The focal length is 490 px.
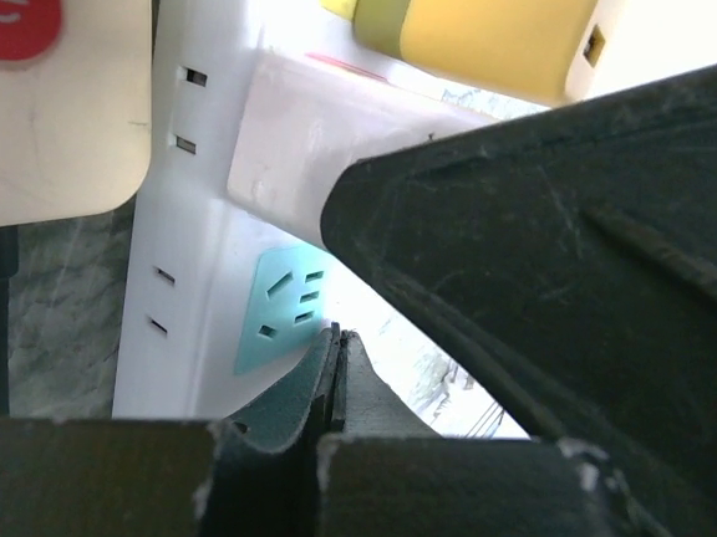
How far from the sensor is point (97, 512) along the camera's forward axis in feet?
0.098

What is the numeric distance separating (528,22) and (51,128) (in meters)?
0.079

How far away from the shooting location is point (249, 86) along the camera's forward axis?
0.099 metres

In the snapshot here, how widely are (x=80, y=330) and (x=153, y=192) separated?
4.0 centimetres

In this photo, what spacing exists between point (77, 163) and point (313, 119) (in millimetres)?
40

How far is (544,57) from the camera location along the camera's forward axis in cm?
8.4

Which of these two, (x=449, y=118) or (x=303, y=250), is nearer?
(x=449, y=118)

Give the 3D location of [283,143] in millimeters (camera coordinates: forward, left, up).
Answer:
(95, 15, 24)

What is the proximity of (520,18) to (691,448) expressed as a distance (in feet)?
0.237

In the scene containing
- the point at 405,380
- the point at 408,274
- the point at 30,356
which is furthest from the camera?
the point at 405,380

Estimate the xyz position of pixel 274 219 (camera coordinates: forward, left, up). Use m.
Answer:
(0.099, 0.017, 0.010)

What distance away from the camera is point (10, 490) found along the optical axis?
3.1 cm

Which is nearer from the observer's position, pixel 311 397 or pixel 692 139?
pixel 692 139

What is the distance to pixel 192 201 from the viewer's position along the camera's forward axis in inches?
4.23

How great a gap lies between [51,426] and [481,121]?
6.9 cm

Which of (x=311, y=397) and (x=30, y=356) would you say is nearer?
(x=311, y=397)

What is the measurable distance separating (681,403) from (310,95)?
0.075 m

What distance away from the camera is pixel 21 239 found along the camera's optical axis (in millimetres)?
101

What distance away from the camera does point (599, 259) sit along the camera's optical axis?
0.050 m

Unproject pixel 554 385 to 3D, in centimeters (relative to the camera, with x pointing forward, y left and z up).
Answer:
(5.3, -2.1, -1.3)

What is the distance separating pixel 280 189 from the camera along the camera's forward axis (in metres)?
0.097

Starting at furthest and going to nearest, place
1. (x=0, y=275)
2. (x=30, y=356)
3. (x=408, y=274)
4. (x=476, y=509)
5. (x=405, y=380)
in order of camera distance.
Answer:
(x=405, y=380), (x=30, y=356), (x=0, y=275), (x=408, y=274), (x=476, y=509)

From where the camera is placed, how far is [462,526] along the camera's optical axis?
2.9cm
